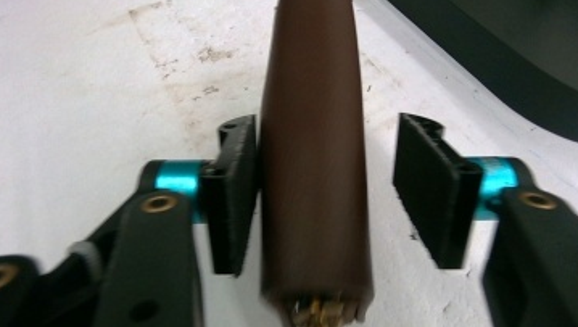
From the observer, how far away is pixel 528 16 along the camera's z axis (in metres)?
0.247

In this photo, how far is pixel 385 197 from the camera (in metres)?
0.170

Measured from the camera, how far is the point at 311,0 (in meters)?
0.156

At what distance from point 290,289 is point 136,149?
0.133 m

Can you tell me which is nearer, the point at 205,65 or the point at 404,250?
the point at 404,250

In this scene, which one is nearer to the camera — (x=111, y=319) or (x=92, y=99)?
(x=111, y=319)

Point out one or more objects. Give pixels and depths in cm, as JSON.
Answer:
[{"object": "brown case", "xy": [313, 131], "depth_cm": 10.9}]

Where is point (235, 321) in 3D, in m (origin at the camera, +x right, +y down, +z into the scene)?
(-0.021, 0.063, 0.141)

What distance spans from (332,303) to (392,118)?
132mm

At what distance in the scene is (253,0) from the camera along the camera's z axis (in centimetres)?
25.7

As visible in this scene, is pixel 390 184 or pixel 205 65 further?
pixel 205 65

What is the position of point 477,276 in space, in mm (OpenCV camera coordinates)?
(82, 49, 150)

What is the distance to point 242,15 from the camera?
9.74 inches

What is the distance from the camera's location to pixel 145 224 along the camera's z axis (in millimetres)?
69

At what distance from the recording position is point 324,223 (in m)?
0.094

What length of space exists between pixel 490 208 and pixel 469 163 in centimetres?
1.3

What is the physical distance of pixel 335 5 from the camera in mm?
158

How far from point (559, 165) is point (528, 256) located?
15.6 centimetres
